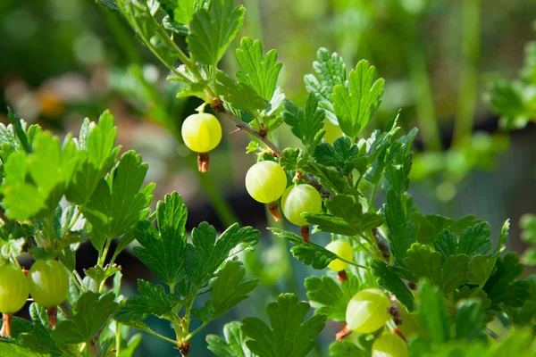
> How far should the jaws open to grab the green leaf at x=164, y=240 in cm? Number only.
1.8
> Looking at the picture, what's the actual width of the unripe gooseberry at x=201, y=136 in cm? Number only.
1.4
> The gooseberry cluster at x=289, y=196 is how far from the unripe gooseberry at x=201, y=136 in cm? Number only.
3.8
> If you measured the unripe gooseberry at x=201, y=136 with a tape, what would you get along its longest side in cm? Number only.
2.3
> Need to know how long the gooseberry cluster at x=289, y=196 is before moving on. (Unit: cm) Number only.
2.7
